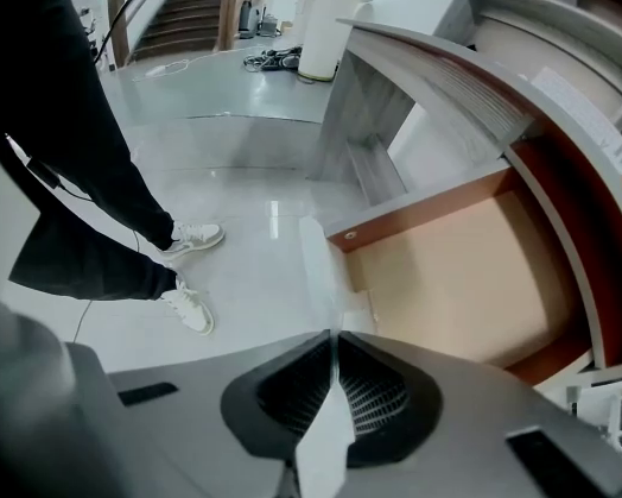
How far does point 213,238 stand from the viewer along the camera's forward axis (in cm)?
69.8

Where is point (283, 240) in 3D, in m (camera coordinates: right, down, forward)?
(-0.117, -0.035, 0.748)

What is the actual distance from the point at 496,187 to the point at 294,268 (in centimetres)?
65.5

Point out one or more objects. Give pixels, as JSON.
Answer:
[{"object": "thin white card", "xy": [325, 448]}]

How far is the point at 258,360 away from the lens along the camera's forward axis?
0.07m

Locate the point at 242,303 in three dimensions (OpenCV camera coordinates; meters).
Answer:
(-0.250, 0.197, 0.630)

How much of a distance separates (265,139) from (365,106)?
46.1 cm

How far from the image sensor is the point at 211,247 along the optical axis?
2.288 ft

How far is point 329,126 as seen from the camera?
2.099 feet

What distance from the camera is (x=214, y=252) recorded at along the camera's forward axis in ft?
2.26

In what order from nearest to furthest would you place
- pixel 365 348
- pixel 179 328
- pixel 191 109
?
1. pixel 365 348
2. pixel 179 328
3. pixel 191 109

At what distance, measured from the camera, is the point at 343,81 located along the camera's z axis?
47.6 centimetres

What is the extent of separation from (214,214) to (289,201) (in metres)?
0.34

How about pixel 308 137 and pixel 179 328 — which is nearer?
pixel 179 328

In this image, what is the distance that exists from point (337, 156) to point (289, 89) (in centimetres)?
58.3

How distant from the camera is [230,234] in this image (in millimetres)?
729

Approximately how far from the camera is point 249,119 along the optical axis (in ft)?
2.17

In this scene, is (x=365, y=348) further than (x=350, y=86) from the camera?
No
